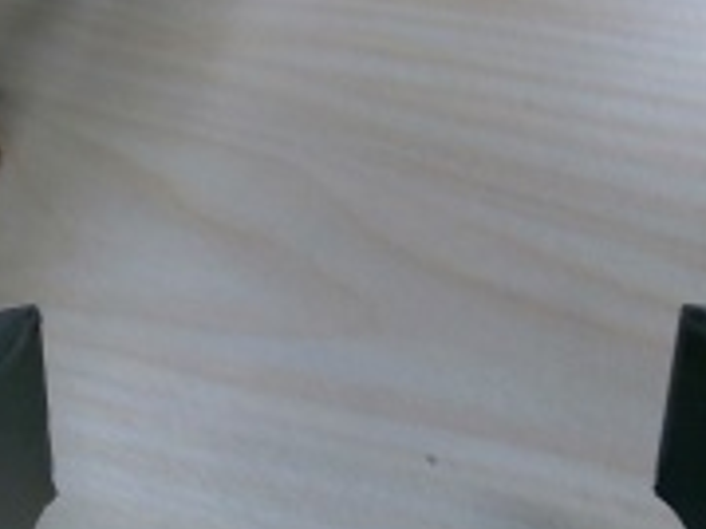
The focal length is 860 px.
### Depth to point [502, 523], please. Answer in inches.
5.2 in.

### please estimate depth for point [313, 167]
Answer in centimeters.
16.5 cm.

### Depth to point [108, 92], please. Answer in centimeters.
17.3 cm.

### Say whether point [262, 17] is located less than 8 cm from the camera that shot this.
Nope.

